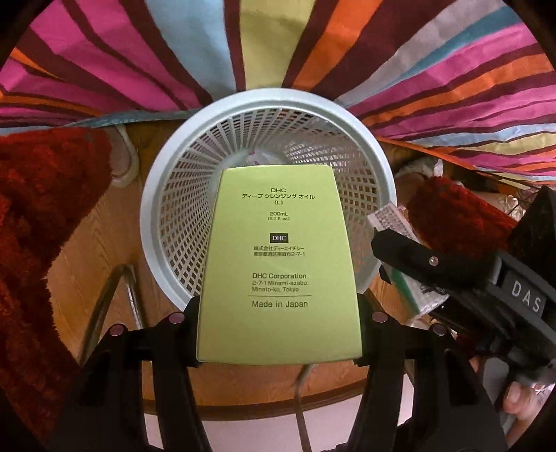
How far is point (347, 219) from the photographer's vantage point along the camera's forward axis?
275 mm

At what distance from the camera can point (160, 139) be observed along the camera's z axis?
1.079 ft

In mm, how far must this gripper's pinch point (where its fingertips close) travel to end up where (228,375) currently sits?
626

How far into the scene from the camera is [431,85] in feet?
0.293

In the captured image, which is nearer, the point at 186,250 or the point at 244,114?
the point at 244,114

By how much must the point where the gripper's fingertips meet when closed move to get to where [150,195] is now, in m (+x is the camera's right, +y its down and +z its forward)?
(-0.102, -0.059, 0.019)

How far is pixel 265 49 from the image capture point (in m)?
0.088

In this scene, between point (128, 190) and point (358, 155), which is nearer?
point (358, 155)

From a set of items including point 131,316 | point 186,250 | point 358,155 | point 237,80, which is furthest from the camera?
point 131,316

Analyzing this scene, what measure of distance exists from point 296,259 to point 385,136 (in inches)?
10.39

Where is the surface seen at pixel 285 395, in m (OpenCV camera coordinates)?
(0.030, 0.679, 0.653)

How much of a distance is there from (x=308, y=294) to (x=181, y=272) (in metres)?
0.178

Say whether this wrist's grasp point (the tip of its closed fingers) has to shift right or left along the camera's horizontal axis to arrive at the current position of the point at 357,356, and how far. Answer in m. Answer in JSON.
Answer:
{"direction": "right", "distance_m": 0.026}

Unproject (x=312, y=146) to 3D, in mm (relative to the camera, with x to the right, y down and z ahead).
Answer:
(44, -99, 250)

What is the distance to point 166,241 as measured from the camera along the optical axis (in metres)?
0.188

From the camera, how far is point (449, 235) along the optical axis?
23.6cm

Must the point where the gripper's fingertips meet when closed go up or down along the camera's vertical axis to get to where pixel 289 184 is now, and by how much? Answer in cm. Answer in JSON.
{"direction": "up", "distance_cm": 5.3}

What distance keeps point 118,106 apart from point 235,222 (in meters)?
0.189

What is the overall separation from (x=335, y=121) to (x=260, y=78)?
0.079m

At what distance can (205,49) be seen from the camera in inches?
3.13

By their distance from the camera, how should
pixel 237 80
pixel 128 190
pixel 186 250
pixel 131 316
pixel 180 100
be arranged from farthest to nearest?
pixel 131 316 → pixel 128 190 → pixel 186 250 → pixel 180 100 → pixel 237 80

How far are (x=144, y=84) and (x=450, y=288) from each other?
231mm

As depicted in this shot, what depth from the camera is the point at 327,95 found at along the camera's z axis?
0.153 meters

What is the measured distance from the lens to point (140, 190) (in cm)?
34.8

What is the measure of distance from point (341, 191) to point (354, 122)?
0.401ft

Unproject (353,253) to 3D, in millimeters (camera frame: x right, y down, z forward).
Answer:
(95, 34, 253)

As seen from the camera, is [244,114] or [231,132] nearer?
[244,114]
